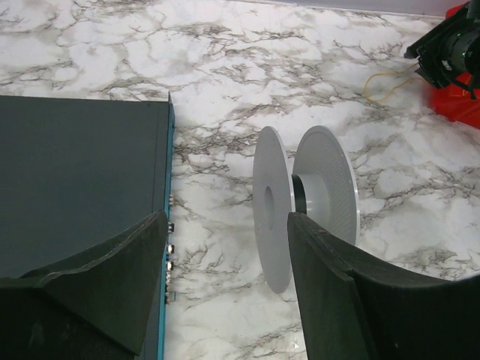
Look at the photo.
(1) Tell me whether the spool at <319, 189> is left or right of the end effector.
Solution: right
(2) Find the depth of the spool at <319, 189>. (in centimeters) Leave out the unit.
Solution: 33.8
